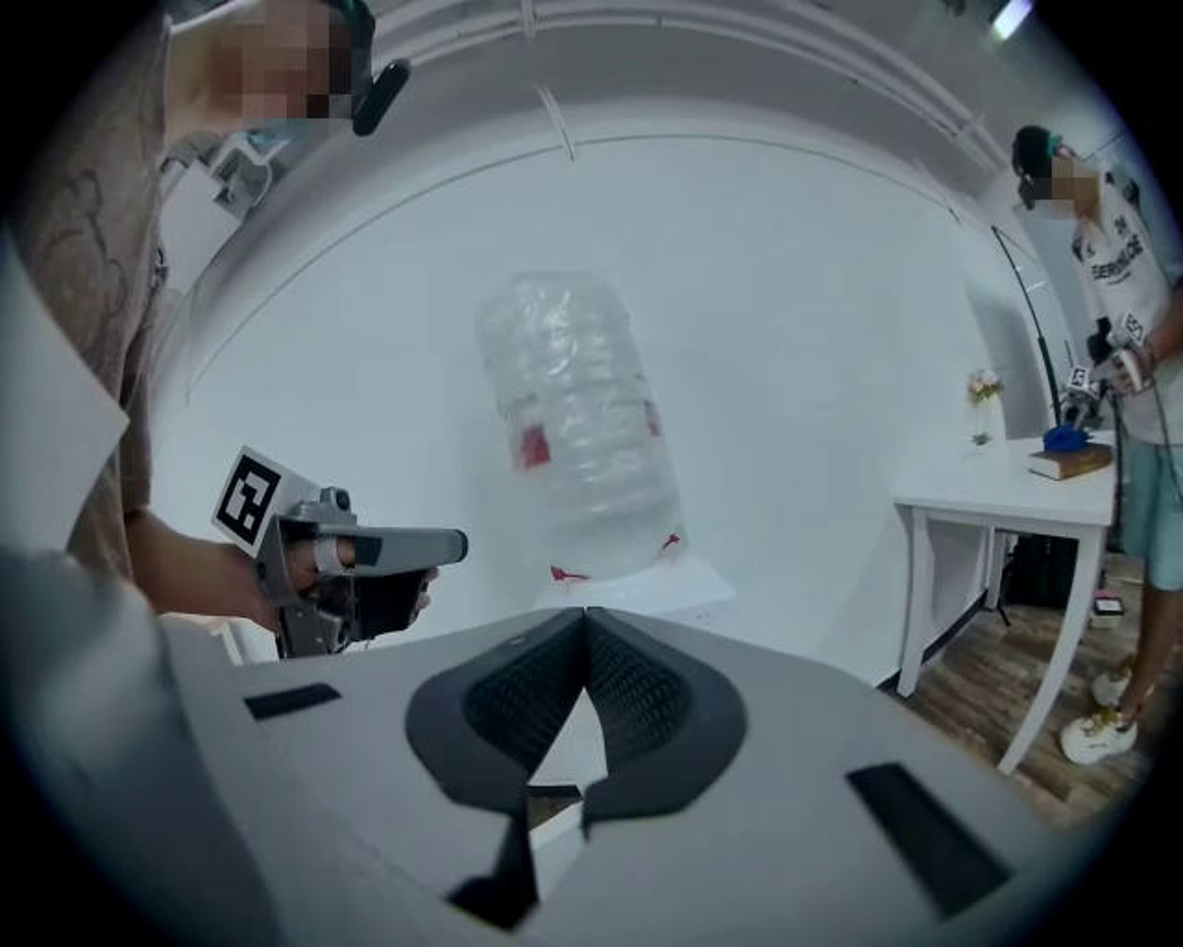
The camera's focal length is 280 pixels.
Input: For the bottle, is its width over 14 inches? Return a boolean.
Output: false
